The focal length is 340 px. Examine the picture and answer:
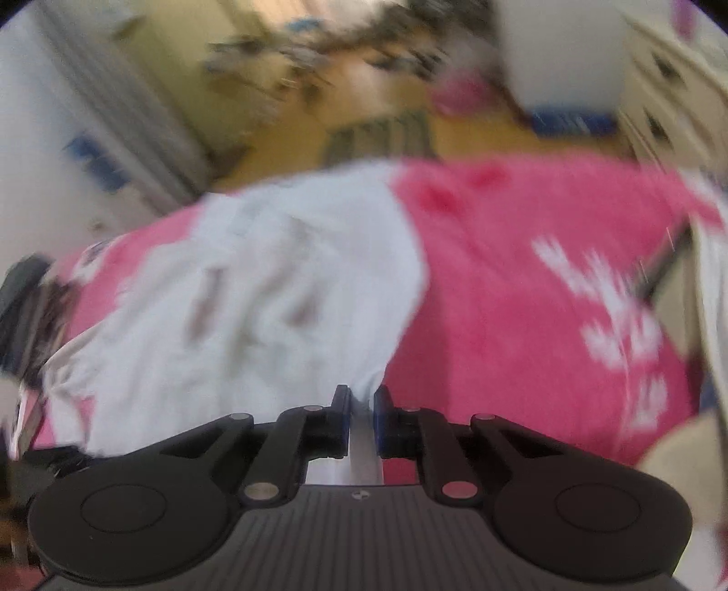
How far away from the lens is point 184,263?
0.380 meters

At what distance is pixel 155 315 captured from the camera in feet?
1.183

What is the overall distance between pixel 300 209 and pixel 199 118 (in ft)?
5.397

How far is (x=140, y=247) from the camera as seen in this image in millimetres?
514

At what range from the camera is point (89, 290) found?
53.8 centimetres

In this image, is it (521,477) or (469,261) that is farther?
(469,261)

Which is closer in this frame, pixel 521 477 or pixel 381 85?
pixel 521 477

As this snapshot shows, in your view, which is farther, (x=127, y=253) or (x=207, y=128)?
(x=207, y=128)

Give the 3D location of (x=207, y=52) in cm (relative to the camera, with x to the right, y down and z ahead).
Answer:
(-88.2, -147.4, 133.2)

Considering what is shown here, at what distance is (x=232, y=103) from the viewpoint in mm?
1598

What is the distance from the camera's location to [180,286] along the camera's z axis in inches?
14.34

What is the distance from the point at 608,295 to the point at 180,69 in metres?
1.952

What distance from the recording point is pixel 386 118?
0.834 m

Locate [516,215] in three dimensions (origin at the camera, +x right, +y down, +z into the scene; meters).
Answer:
(0.146, -0.095, 0.294)

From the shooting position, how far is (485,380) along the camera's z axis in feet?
0.763

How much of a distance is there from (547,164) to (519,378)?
25.0cm

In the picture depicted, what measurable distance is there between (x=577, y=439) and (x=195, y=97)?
200.8 cm

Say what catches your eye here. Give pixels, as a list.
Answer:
- shirt (273, 309)
